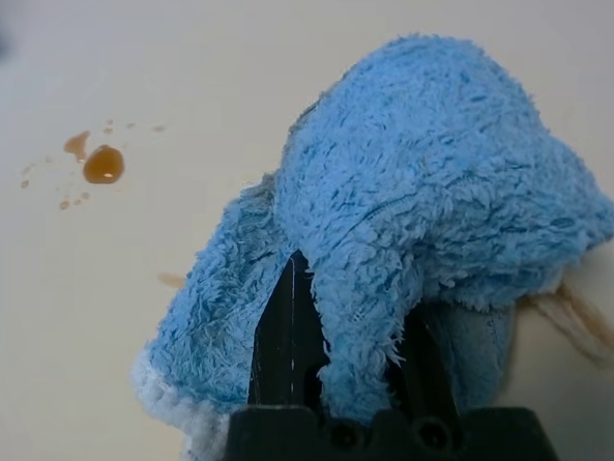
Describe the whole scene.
A fuzzy blue cloth with a whitish edge is bunched up between the dark jaws of a gripper, above a plain off-white surface. To the left is a small brown droplet with splatters around it, and a brownish smear shows on the right beside the cloth.
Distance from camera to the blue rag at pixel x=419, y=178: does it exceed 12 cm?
nope
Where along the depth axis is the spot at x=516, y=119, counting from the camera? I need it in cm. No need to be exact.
~9 cm
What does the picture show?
A black gripper holds a fluffy blue cloth over a pale surface with brown liquid spots on it.
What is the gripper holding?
It is holding a fluffy blue cloth.
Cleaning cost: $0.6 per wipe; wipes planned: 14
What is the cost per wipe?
$0.6 per wipe
